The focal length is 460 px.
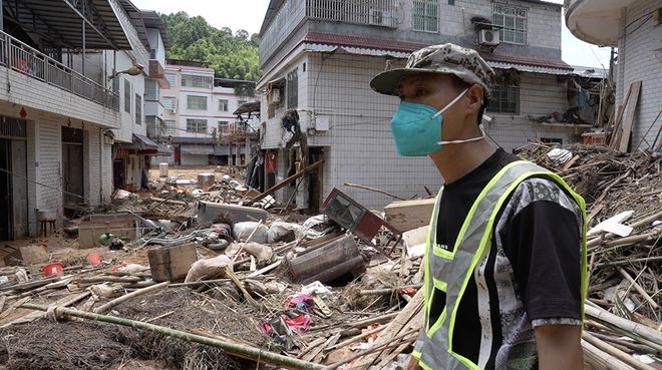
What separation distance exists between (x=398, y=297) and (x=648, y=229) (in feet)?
9.85

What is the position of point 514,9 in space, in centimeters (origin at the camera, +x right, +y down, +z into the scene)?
(707, -678, 1758)

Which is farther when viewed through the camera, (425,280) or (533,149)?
(533,149)

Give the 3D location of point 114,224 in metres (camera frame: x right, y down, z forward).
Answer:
(-5.33, 0.96, 11.23)

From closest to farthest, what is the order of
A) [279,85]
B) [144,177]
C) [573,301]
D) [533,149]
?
[573,301] → [533,149] → [279,85] → [144,177]

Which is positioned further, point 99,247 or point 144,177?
point 144,177

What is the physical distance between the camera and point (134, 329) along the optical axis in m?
5.02

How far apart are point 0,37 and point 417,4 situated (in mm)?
12302

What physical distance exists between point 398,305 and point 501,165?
4768 millimetres

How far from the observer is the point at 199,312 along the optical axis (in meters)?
5.52

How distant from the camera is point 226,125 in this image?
4981cm

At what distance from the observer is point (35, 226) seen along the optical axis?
43.3 feet

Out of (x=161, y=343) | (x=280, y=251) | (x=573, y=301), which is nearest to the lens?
(x=573, y=301)

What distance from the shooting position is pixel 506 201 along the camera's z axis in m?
1.34

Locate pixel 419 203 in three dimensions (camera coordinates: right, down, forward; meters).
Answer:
(1.92, 0.39, 9.85)

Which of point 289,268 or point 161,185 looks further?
point 161,185

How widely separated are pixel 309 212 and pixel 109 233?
23.9ft

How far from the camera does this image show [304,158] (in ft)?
49.2

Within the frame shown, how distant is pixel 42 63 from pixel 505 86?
1468 cm

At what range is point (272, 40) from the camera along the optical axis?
66.8 feet

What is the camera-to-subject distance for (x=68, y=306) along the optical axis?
5.93 m

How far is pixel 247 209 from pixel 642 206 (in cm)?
899

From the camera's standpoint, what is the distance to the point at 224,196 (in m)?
20.4
